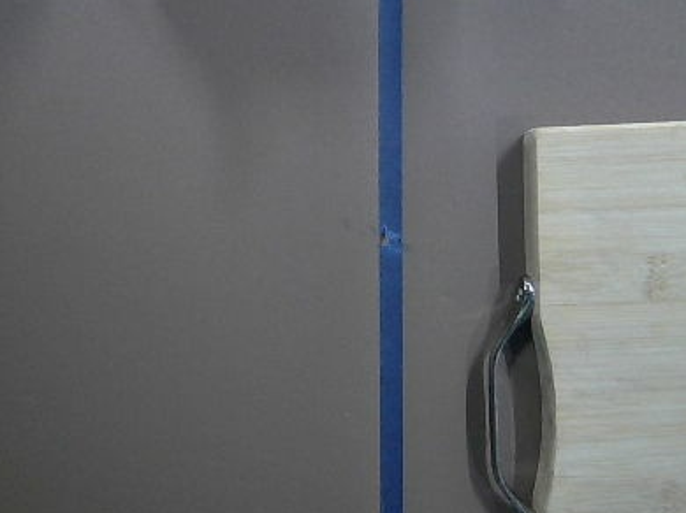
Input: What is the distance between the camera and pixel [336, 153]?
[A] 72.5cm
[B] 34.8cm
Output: B
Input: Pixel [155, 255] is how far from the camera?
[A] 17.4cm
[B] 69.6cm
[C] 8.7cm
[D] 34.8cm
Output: D
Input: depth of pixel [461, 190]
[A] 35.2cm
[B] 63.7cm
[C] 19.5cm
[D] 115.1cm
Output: A
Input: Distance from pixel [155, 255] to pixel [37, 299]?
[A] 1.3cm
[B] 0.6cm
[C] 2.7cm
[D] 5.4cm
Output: D
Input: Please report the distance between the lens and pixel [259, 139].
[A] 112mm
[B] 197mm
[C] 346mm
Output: C
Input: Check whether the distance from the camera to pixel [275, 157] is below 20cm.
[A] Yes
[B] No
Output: B
